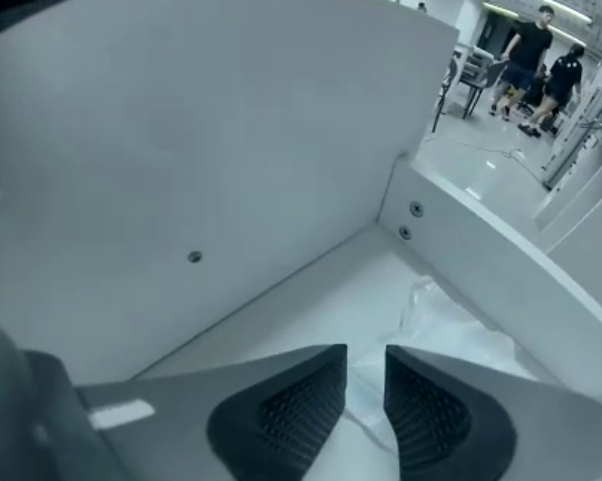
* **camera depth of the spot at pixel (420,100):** 135 millimetres.
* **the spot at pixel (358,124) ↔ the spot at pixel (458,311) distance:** 171 millimetres.
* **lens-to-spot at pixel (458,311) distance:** 156 millimetres.
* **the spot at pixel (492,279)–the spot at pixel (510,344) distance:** 69 millimetres.
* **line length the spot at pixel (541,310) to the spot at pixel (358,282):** 153 millimetres.
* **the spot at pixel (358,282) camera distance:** 188 millimetres.
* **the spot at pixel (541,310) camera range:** 101 millimetres.
